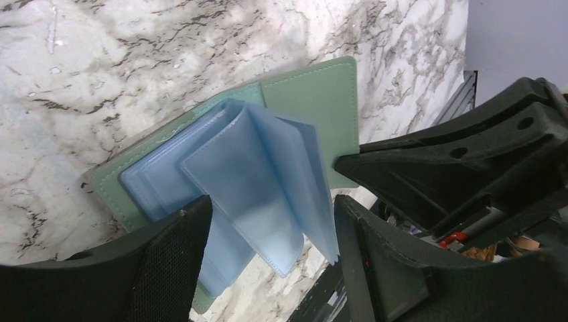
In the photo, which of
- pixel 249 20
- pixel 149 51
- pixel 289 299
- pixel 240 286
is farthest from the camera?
pixel 289 299

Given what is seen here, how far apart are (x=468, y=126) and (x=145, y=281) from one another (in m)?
0.184

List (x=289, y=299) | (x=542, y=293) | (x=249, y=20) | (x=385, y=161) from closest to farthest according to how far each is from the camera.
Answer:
(x=542, y=293)
(x=249, y=20)
(x=385, y=161)
(x=289, y=299)

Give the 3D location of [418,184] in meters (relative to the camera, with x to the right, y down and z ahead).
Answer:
(0.087, 0.013, 0.190)

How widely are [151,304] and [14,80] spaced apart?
9.3cm

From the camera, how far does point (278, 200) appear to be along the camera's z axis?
178mm

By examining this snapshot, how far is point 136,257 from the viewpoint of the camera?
0.243 ft

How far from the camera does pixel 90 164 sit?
12.4 cm

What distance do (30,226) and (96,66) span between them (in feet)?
0.227

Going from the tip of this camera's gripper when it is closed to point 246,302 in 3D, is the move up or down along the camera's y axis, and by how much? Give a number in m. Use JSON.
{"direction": "down", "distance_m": 0.086}

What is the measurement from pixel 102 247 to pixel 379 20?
291 mm

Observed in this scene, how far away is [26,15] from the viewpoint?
101mm

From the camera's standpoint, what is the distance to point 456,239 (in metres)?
0.185

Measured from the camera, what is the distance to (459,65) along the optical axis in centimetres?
51.1

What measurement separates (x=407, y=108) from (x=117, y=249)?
1.222 ft

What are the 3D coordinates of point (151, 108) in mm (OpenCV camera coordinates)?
(-65, -27, 139)

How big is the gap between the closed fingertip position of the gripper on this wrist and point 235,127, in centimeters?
4.3

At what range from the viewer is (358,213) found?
11.2 centimetres

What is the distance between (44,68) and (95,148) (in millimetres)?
35

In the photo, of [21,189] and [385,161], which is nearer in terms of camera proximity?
[21,189]

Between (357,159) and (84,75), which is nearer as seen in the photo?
(84,75)

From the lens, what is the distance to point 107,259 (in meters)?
0.067

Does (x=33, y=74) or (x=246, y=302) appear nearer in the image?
(x=33, y=74)

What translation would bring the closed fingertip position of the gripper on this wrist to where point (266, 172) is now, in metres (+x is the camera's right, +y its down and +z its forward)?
(-0.004, -0.014, 0.020)

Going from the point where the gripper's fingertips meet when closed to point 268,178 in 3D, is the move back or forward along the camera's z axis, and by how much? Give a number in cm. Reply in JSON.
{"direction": "forward", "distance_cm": 2.2}

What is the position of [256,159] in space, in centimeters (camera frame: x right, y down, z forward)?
(-1.7, -0.3, 16.4)

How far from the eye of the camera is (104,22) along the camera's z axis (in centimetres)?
11.8
